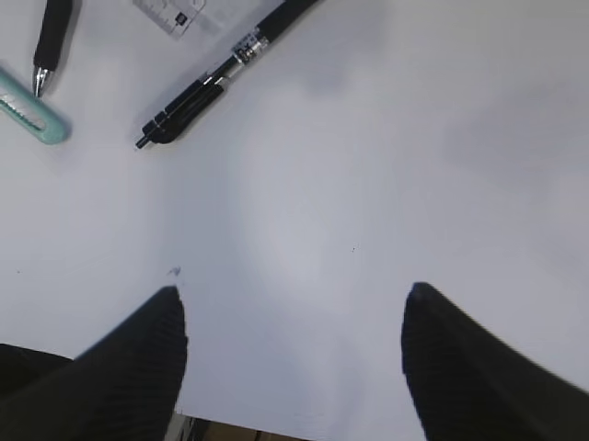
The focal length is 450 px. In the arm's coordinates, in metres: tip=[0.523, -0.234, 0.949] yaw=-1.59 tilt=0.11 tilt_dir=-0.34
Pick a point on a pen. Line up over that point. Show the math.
Pen: pixel (43, 62)
Where the gripper would land: (278, 161)
Error right in the image ~ -0.123 m
Error up in the image ~ 0.056 m
Image right, in the arm's axes = (cos(yaw), sin(yaw)) = (cos(-1.59), sin(-1.59)) = (-0.019, -1.000)
Image up, in the arm's axes = (-sin(yaw), cos(yaw)) = (1.000, -0.019)
Move = error right * image right + error up * image up = -0.123 * (-0.019, -1.000) + 0.056 * (1.000, -0.019) = (0.058, 0.122) m
Target = tip + move = (0.523, -0.234) + (0.058, 0.122) = (0.581, -0.112) m
Length of the move = sqrt(0.058**2 + 0.122**2) = 0.135 m
Lined up before moving (within 0.02 m)? 0.135 >= 0.02, so no
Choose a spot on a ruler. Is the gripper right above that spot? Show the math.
Ruler: pixel (172, 16)
Where the gripper would land: (278, 161)
Error right in the image ~ -0.053 m
Error up in the image ~ 0.078 m
Image right, in the arm's axes = (cos(yaw), sin(yaw)) = (cos(-1.59), sin(-1.59)) = (-0.019, -1.000)
Image up, in the arm's axes = (-sin(yaw), cos(yaw)) = (1.000, -0.019)
Move = error right * image right + error up * image up = -0.053 * (-0.019, -1.000) + 0.078 * (1.000, -0.019) = (0.079, 0.052) m
Target = tip + move = (0.523, -0.234) + (0.079, 0.052) = (0.602, -0.182) m
Length of the move = sqrt(0.079**2 + 0.052**2) = 0.095 m
Lined up (within 0.02 m)? 0.095 >= 0.02, so no
